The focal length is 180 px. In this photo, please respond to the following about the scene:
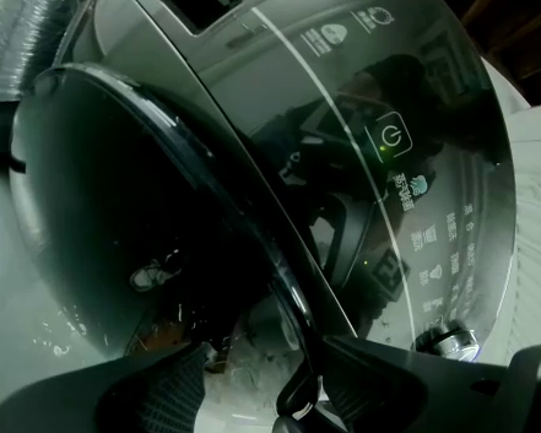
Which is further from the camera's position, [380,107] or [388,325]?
[388,325]

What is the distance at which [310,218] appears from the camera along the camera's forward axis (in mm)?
103

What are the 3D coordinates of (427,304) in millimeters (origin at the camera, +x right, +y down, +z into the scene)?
(107, 54, 94)

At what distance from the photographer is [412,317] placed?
0.099 meters

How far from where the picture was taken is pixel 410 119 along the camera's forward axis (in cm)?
6.9

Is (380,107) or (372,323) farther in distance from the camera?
(372,323)

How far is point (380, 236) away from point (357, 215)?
1.7cm

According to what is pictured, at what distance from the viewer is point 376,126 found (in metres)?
0.073

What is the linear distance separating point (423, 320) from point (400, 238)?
7.7 cm

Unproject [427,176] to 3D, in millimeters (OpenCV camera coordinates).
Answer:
(73, -22, 74)

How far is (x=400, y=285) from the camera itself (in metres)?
0.093

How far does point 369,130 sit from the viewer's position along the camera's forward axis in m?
0.074

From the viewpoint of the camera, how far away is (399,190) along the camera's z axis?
7.9 centimetres

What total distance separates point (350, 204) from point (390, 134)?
0.037 meters

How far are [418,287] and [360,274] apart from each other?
0.139 ft

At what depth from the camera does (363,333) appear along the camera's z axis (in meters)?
0.114

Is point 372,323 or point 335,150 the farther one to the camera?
point 372,323

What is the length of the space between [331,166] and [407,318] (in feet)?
0.378

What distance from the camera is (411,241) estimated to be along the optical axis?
8.4cm

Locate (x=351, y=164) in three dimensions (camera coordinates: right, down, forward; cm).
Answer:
(3.6, -2.4, 8.0)
